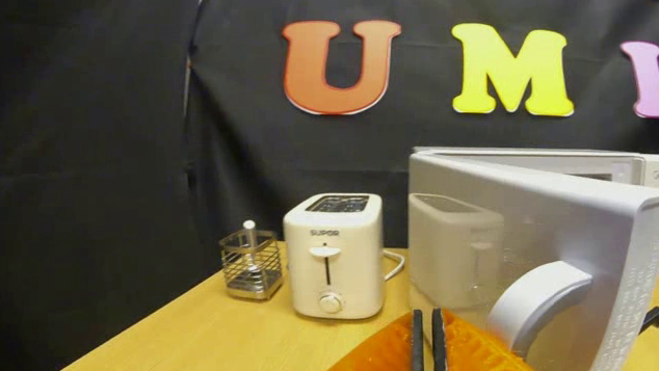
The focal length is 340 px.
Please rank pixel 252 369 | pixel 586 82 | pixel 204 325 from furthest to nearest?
pixel 586 82
pixel 204 325
pixel 252 369

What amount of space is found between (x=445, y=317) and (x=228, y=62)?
94.1 cm

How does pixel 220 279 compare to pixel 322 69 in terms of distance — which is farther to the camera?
pixel 322 69

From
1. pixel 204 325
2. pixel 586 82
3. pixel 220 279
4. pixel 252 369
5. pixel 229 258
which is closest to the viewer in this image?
pixel 252 369

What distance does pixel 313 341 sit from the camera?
366 mm

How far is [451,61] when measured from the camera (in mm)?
765

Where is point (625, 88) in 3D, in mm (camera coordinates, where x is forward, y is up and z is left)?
(618, 316, -807)

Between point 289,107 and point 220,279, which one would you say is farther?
point 289,107

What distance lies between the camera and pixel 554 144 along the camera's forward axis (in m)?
0.708

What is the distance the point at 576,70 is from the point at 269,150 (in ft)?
2.892

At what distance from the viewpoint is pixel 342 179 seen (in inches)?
33.01

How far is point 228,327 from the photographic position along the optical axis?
0.394 metres

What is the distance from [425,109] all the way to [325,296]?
1.944ft

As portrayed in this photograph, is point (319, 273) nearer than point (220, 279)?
Yes

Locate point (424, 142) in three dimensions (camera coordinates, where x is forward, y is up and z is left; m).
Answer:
(0.793, 0.121, -0.234)

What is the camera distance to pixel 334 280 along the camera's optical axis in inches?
15.78

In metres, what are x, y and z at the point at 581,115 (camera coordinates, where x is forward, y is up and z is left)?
(0.677, 0.214, -0.657)

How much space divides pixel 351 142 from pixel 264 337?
58.1cm

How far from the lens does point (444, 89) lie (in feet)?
2.541

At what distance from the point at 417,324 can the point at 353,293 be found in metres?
0.289

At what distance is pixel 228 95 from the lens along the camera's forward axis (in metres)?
0.877

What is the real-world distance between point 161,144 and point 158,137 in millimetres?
23

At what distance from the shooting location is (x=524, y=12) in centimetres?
70.2
